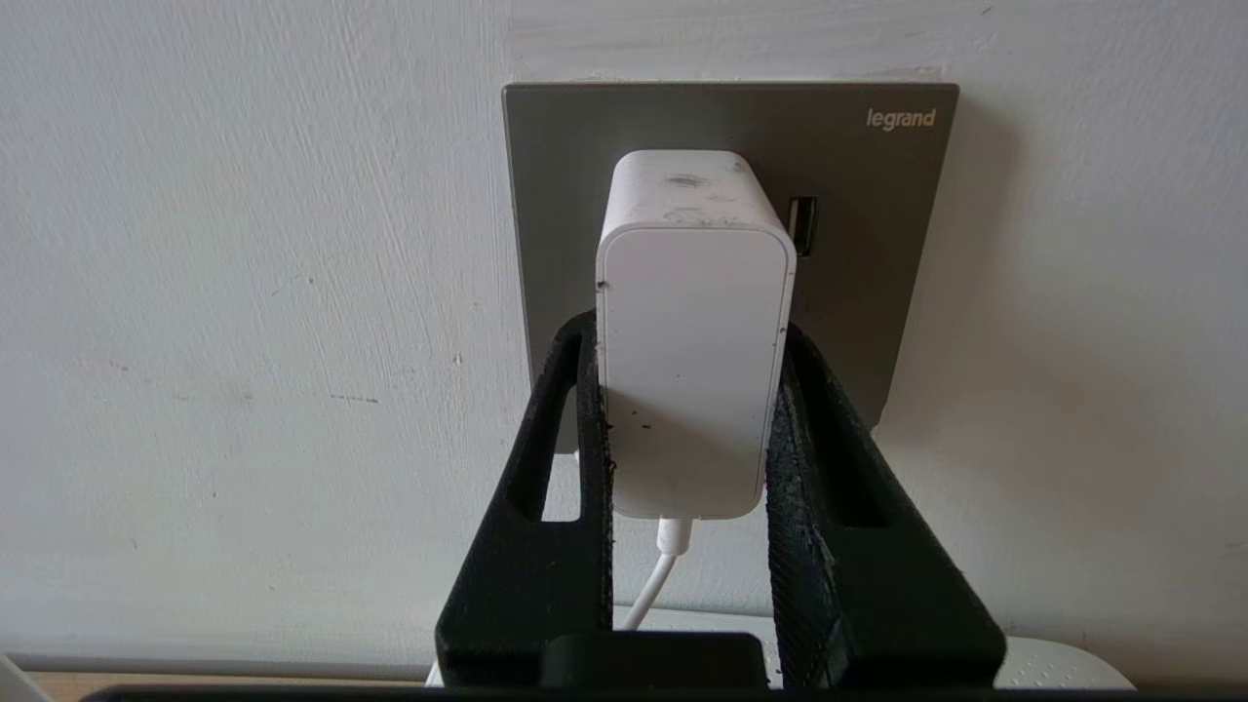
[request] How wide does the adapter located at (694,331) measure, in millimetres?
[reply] 30
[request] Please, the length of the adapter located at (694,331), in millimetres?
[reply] 70
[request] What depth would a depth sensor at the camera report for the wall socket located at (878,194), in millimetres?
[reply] 130
